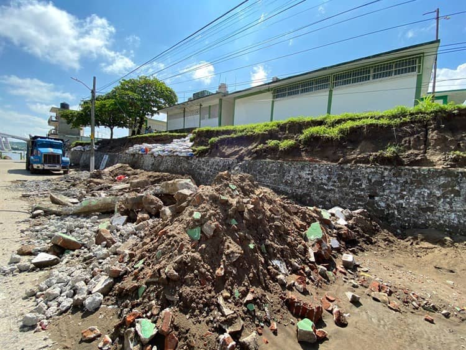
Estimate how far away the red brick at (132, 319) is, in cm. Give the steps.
Endpoints: (125, 324), (140, 312)
Real span: about 20.4 cm
Apparent span = sqrt((140 - 125)^2 + (324 - 312)^2) = 19 px
Focal length: about 220 px
Distance from the camera = focal length * real span / apparent span = 220 * 20.4 / 19 = 236.2 cm
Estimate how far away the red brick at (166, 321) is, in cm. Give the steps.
Endpoints: (168, 308), (163, 334)
Real span: about 27.5 cm
Apparent span = sqrt((168 - 163)^2 + (334 - 308)^2) = 26 px
Distance from the camera = focal length * real span / apparent span = 220 * 27.5 / 26 = 232.7 cm
